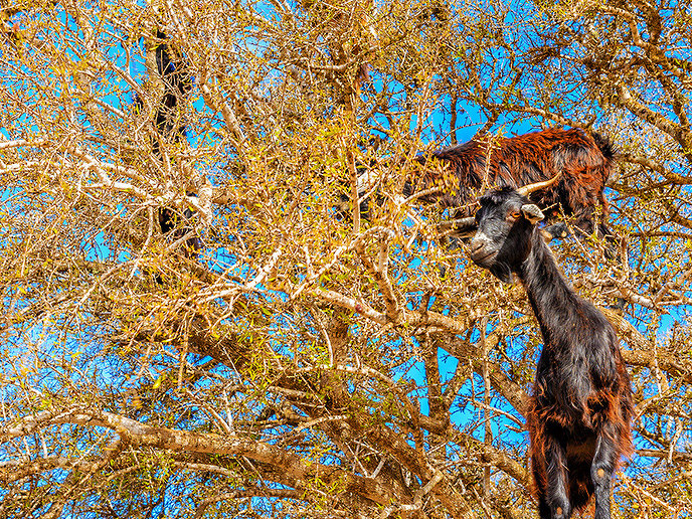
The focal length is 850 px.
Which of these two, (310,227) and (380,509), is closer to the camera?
(310,227)

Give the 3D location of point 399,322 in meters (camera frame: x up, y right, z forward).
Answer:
(-0.35, 0.30, 4.84)

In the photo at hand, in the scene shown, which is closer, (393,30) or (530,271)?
(530,271)

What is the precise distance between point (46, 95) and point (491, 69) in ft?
14.7

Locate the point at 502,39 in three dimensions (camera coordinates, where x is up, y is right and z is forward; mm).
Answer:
(2211, 1572, 8499)

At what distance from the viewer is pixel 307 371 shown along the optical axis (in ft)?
20.6

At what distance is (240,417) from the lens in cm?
726

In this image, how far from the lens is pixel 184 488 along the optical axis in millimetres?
7837

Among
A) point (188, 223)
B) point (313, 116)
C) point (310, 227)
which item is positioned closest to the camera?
point (310, 227)

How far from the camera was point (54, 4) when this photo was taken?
6.13 metres

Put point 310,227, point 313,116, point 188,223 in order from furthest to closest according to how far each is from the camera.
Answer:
point 313,116 > point 188,223 > point 310,227

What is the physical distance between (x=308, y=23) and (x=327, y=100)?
0.73 m

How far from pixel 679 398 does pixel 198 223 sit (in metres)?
4.35

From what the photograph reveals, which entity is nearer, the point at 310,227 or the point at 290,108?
the point at 310,227

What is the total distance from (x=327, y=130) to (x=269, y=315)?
137cm

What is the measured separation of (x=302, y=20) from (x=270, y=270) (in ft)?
11.9

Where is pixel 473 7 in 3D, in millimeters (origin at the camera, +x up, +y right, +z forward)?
(2509, 1266, 8401)

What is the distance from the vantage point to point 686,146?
322 inches

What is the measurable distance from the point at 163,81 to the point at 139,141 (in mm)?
825

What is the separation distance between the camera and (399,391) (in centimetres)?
629

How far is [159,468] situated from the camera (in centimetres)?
710

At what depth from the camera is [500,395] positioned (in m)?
8.22

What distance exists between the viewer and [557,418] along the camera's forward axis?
5.13 m
